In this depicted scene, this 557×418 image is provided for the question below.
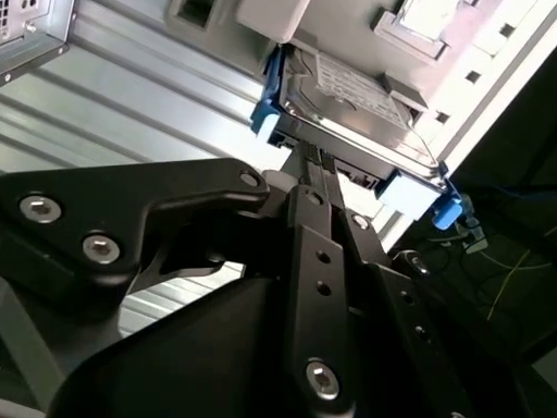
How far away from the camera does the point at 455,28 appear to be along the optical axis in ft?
1.016

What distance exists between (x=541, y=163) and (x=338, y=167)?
49.56 inches

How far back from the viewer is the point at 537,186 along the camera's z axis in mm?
1152

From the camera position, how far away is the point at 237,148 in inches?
15.25

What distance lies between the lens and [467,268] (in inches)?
58.27

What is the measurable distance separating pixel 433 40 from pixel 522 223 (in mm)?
1255

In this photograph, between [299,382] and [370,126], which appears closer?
[299,382]

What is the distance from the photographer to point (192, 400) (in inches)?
2.40

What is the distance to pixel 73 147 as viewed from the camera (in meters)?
0.395

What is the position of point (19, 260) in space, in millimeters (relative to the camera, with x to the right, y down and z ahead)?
(-41, 8, 68)

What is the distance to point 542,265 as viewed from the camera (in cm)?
144.8

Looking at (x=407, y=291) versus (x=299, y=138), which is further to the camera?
(x=299, y=138)

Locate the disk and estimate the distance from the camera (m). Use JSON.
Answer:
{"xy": [360, 102], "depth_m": 0.256}

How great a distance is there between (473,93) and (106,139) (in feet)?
1.054

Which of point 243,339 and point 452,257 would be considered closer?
point 243,339

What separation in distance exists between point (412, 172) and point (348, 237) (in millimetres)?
114

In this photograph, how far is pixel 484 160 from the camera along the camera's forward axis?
1262mm

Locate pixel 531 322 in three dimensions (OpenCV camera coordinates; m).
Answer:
(0.949, 0.426, 1.604)
